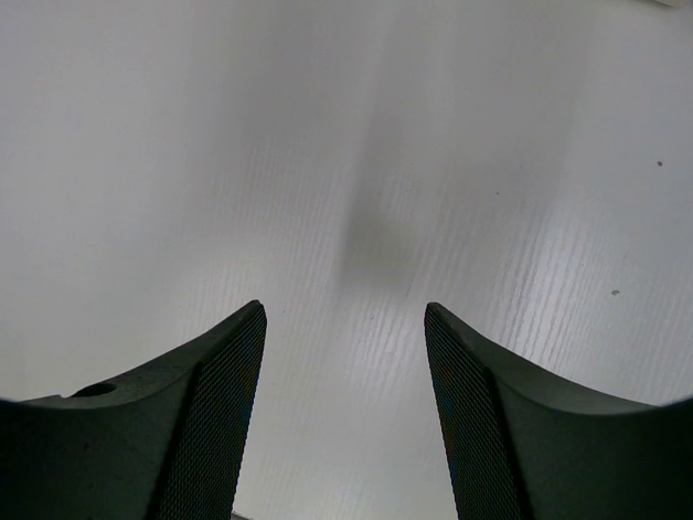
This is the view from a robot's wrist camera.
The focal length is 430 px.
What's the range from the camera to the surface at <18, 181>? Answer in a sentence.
The depth is 11.8 in.
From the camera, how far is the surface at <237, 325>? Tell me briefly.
4.6 in from the camera.
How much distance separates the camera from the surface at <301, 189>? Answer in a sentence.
The surface at <301, 189> sits about 10.3 in away.
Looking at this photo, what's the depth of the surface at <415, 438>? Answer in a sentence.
I'd estimate 10.6 in.
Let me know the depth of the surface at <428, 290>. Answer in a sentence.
It's about 10.0 in away.
